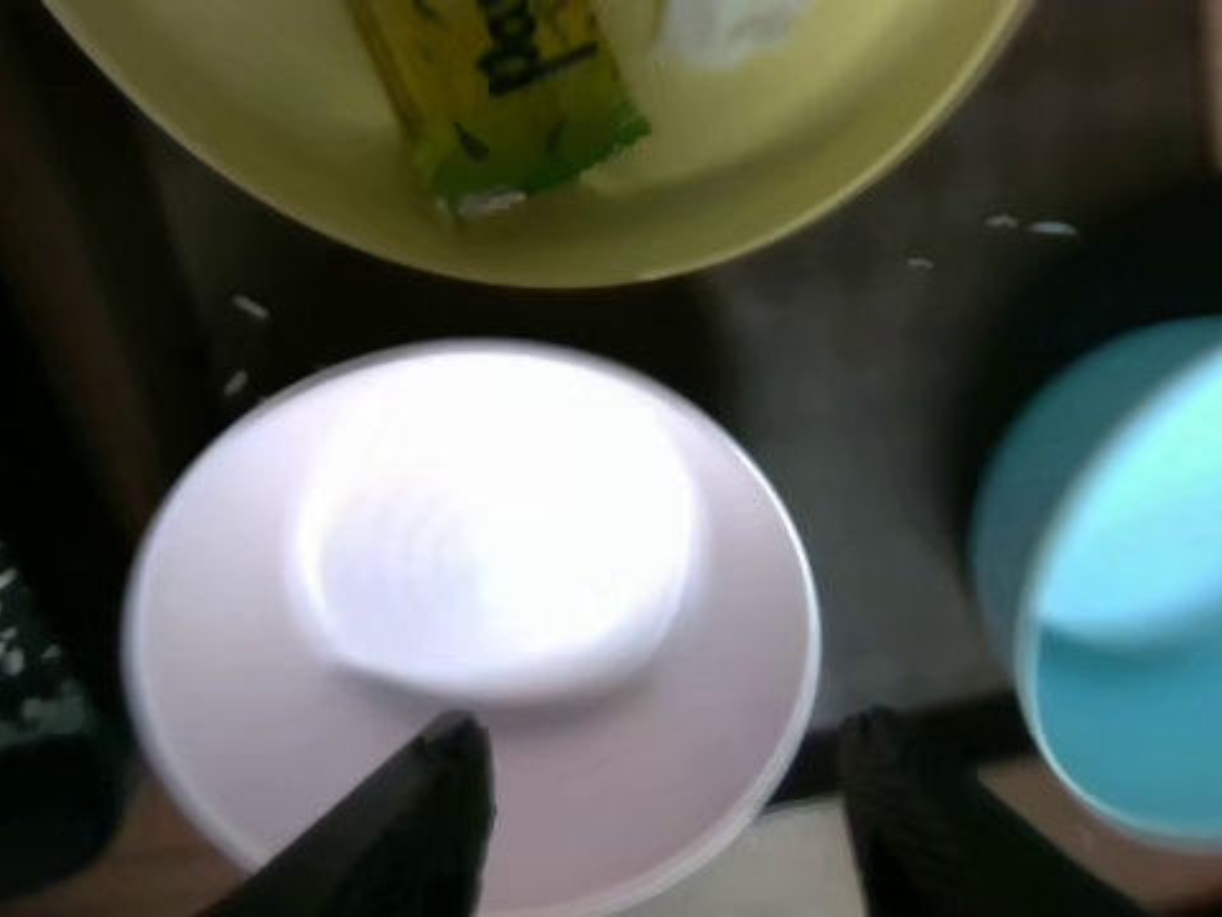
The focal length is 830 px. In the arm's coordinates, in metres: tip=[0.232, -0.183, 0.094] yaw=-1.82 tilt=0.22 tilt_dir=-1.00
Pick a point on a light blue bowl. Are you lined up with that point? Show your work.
Light blue bowl: at (1220, 513)
Spot straight below the gripper: (588, 491)
Gap right in the picture ≈ 0.160 m
Gap up in the picture ≈ -0.012 m
Picture right, in the arm's axes = (cos(yaw), sin(yaw)) = (cos(-1.82), sin(-1.82)) = (-0.247, -0.969)
Picture up, in the arm's axes = (-sin(yaw), cos(yaw)) = (0.969, -0.247)
Move = gap right × picture right + gap up × picture up = 0.160 × (-0.247, -0.969) + (-0.012) × (0.969, -0.247) = (-0.051, -0.152) m
Goal = tip + move = (0.232, -0.183) + (-0.051, -0.152) = (0.181, -0.335) m
Distance to move = √((-0.051)² + (-0.152)²) = 0.160 m
Lined up (within 0.02 m)? 0.160 ≥ 0.02, so no
